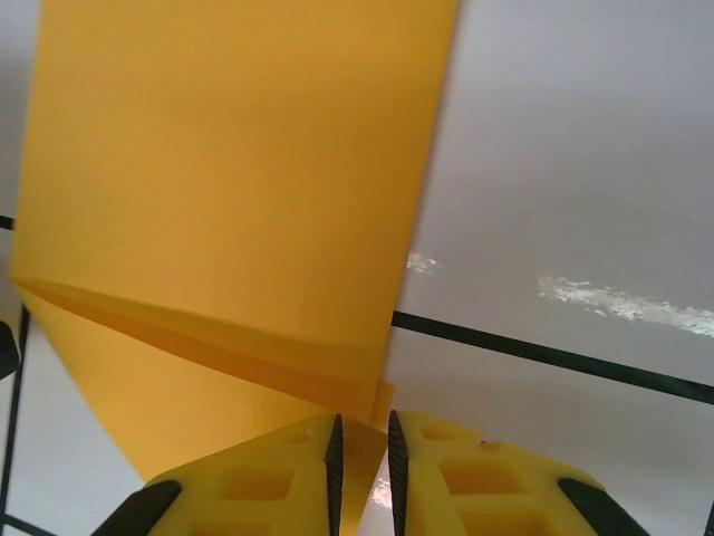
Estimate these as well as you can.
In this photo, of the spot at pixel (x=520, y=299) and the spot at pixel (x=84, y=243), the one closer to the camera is the spot at pixel (x=520, y=299).
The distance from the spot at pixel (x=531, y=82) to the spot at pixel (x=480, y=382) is 7 centimetres.
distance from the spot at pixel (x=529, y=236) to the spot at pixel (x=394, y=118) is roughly 4 centimetres
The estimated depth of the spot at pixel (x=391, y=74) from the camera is 11 centimetres.
